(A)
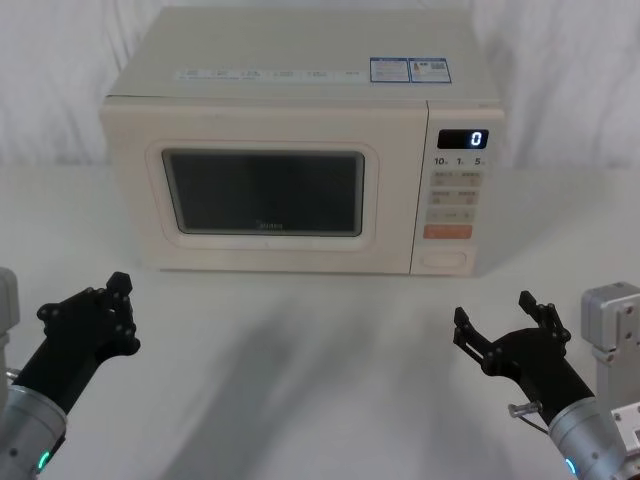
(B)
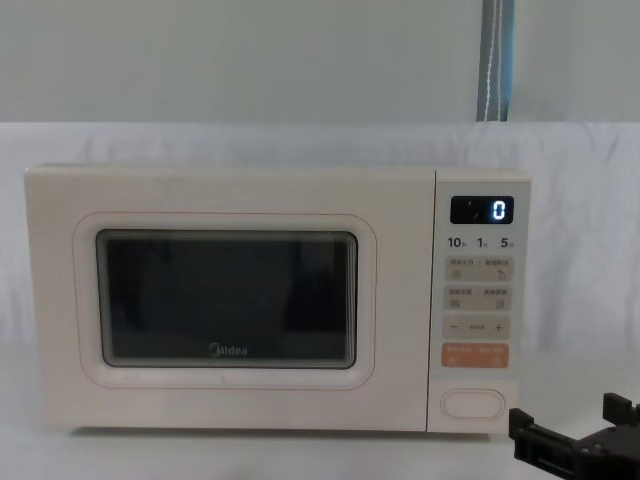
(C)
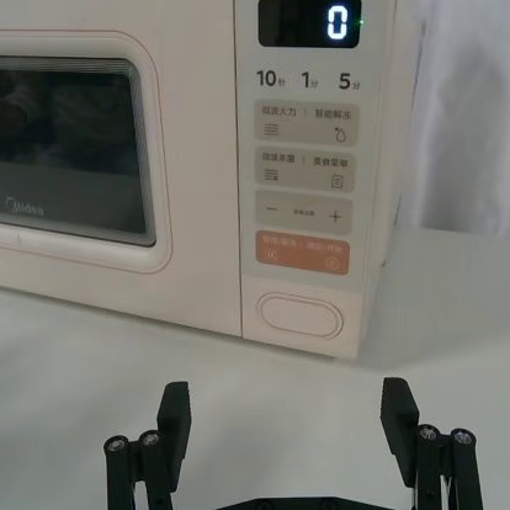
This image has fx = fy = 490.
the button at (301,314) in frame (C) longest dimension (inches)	2.2
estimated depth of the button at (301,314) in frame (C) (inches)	12.4
